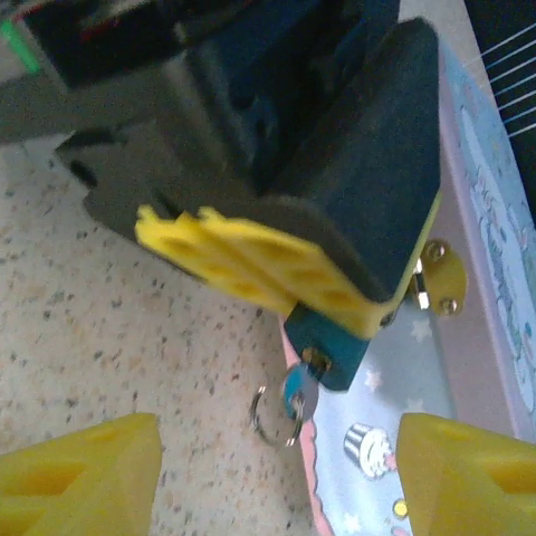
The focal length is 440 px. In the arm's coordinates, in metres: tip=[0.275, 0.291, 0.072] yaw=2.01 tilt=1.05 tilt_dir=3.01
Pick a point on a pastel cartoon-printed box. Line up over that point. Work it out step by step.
Pastel cartoon-printed box: pixel (491, 367)
Spot straight below the gripper: (140, 435)
Gap right in the picture ≈ 0.061 m
Gap up in the picture ≈ 0.018 m
Picture right, in the arm's axes = (cos(yaw), sin(yaw)) = (cos(2.01), sin(2.01)) = (-0.425, 0.905)
Picture up, in the arm's axes = (-sin(yaw), cos(yaw)) = (-0.905, -0.425)
Move = gap right × picture right + gap up × picture up = 0.061 × (-0.425, 0.905) + 0.018 × (-0.905, -0.425) = (-0.042, 0.048) m
New position = tip + move = (0.275, 0.291) + (-0.042, 0.048) = (0.233, 0.339) m
Length of the move = √((-0.042)² + 0.048²) = 0.064 m
Lined up already (within 0.02 m)? 0.064 ≥ 0.02, so no
